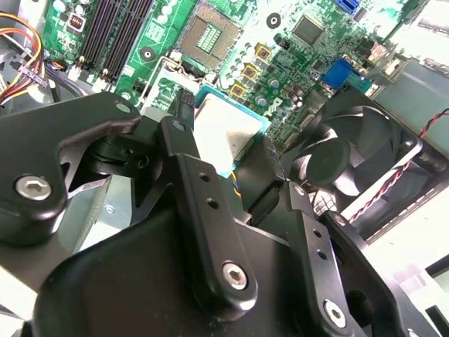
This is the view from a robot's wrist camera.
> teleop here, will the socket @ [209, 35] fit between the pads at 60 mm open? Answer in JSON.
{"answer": true}
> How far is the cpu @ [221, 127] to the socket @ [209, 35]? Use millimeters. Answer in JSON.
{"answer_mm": 134}
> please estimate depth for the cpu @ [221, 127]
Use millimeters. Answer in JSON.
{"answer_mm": 150}
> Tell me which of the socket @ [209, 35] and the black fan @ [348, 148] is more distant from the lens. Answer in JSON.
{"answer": "socket"}
